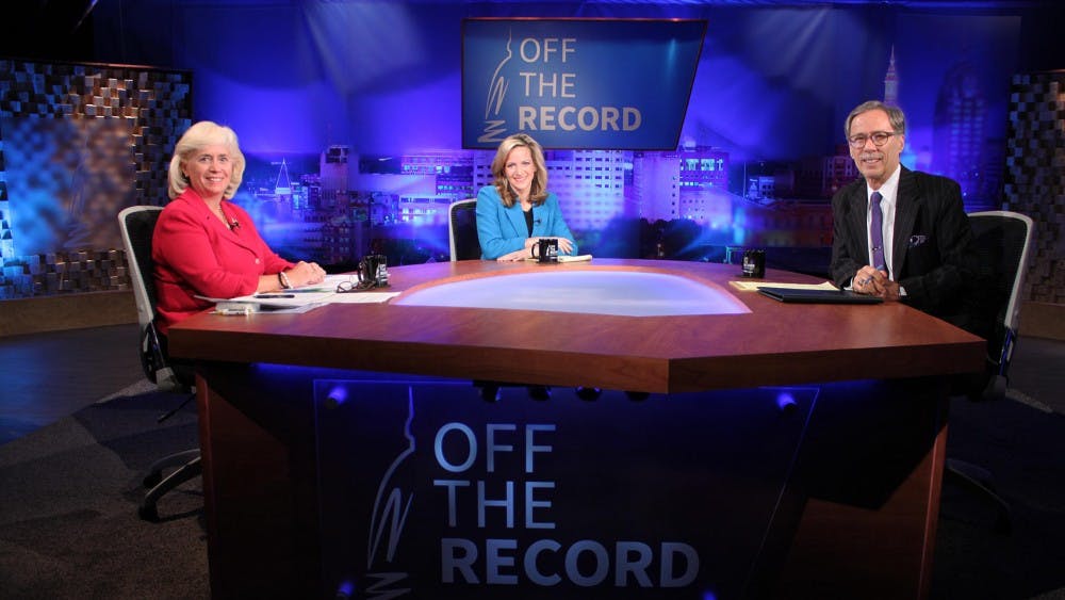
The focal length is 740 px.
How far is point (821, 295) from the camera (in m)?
1.926
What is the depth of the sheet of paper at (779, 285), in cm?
231.2
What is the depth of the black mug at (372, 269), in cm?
225.4
